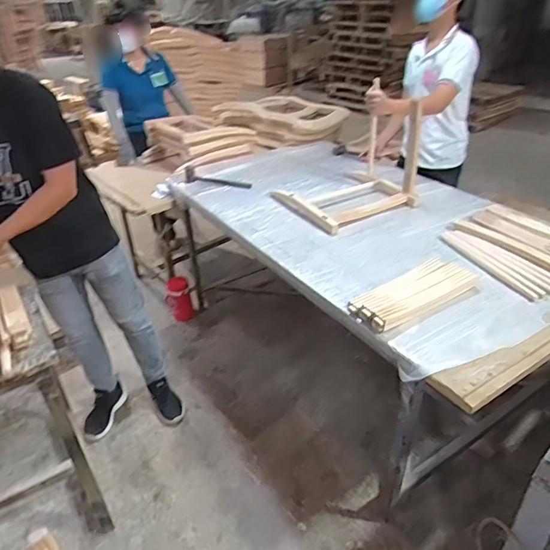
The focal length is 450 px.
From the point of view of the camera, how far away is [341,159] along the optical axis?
226.9 centimetres

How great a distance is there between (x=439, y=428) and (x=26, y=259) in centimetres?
167.8

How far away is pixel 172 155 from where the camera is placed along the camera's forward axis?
2.51 metres

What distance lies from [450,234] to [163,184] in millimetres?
1350

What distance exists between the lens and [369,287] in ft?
4.52

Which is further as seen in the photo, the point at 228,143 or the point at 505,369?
the point at 228,143

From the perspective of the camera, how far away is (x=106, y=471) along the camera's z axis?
1760mm

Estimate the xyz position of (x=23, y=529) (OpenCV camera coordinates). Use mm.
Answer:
(-849, 861, 1529)

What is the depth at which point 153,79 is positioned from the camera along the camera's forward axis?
2.53 meters

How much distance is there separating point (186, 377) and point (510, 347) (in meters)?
1.43

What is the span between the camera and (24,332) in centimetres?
115.5

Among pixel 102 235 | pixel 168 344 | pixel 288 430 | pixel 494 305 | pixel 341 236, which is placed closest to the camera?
pixel 494 305

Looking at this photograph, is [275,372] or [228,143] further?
[228,143]

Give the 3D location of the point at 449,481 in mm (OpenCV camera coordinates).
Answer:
(603, 717, 1568)

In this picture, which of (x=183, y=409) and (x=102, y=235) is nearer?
(x=102, y=235)

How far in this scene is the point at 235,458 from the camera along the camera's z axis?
1.76m

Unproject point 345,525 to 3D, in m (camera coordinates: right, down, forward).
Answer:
(0.237, 0.841, 1.521)

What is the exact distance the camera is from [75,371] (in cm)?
187.3

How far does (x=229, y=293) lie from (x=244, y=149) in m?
0.79

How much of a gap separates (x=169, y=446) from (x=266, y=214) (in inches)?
40.23

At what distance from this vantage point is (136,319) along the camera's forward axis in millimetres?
1730

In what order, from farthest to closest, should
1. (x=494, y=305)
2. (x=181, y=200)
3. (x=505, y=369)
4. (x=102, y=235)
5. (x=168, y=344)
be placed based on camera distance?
(x=168, y=344) → (x=181, y=200) → (x=102, y=235) → (x=494, y=305) → (x=505, y=369)

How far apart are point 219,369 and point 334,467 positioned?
74.7 cm
